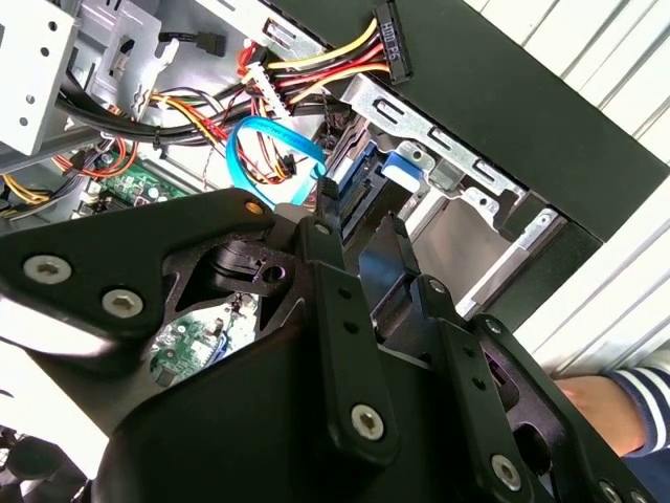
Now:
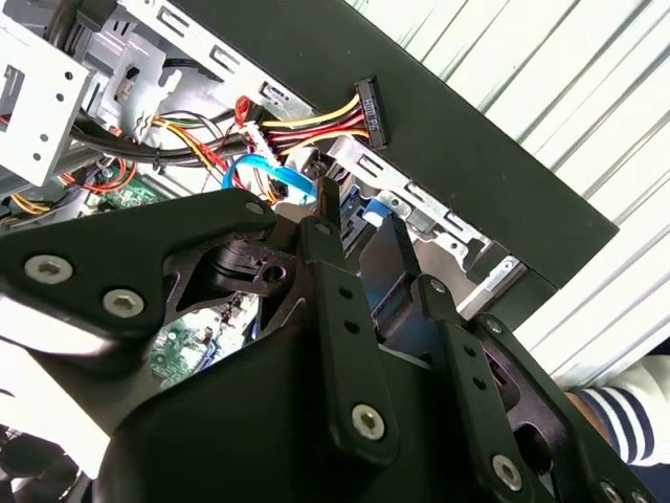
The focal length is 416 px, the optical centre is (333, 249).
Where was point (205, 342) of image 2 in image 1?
[216, 334]
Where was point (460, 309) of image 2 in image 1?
[492, 272]
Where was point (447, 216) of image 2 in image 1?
[476, 165]
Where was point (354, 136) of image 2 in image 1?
[371, 75]
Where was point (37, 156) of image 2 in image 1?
[24, 121]
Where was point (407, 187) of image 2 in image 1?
[431, 133]
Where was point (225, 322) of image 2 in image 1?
[236, 311]
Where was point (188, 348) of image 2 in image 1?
[199, 341]
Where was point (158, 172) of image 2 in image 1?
[160, 155]
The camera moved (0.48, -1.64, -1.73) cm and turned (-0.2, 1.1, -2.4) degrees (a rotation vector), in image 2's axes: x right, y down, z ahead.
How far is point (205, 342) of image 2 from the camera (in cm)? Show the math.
In image 1: (216, 334)
Lens distortion: small
Without the rotation = (216, 334) rotated by (0.2, -1.1, 2.4) degrees = (204, 328)
Disparity in y = 328 - 342 = -14 px
Pixels from centre = 328 - 249 = 79 px
Depth = (focal length · move down - pixels from centre · move ahead) / disparity = (416 · (-1.64) - 79 · (-1.73)) / (-14) = (-682.24 - (-136.67)) / (-14) = -545.57 / (-14) = 39.0 cm
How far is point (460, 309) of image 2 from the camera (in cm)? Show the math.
In image 1: (492, 272)
Lens distortion: small
Without the rotation = (492, 272) rotated by (0.2, -1.1, 2.4) degrees = (482, 277)
Disparity in y = 277 - 309 = -32 px
Pixels from centre = 277 - 249 = 28 px
Depth = (focal length · move down - pixels from centre · move ahead) / disparity = (416 · (-1.64) - 28 · (-1.73)) / (-32) = (-682.24 - (-48.44)) / (-32) = -633.8 / (-32) = 19.8 cm
